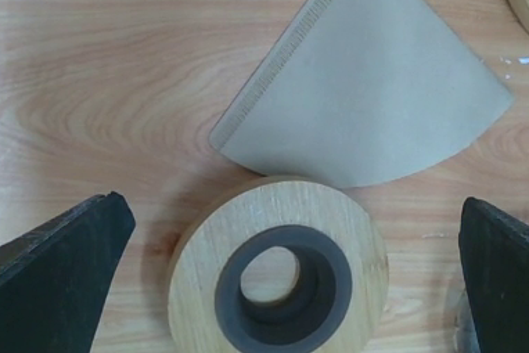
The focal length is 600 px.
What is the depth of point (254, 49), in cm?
26.0
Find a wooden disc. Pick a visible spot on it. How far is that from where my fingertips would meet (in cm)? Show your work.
Where the fingertips would meet: at (286, 207), depth ≈ 14.9 cm
Wooden disc: at (279, 201), depth ≈ 24.9 cm
Ahead = object depth - fingertip depth = 24.9 - 14.9 = 10.0 cm
Right of the fingertips ≈ -0.4 cm
Down from the fingertips ≈ 0.9 cm
Straight-line distance = √(ahead² + right² + down²) = √(10.0² + (-0.4)² + 0.9²) = 10.0 cm
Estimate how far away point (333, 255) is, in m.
0.261
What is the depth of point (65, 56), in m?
0.235
